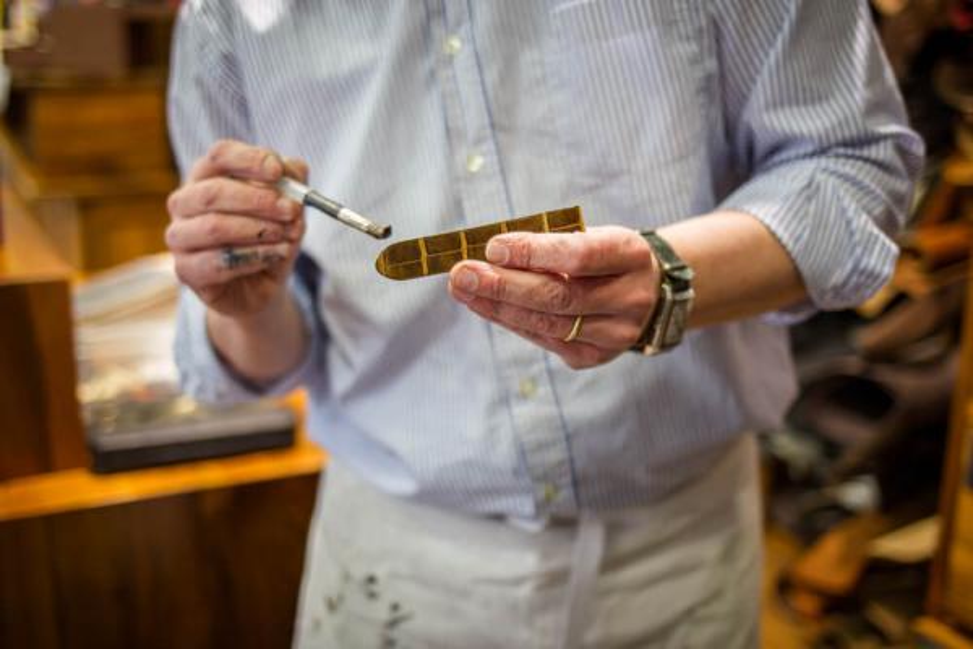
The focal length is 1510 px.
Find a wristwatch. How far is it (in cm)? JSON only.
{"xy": [667, 299], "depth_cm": 86.0}
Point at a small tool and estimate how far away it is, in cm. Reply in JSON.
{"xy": [331, 208], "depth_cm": 89.7}
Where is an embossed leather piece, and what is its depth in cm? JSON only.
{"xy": [466, 244], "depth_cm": 82.1}
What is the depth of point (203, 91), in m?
1.080
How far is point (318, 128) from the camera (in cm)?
103.2
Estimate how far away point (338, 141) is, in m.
1.028
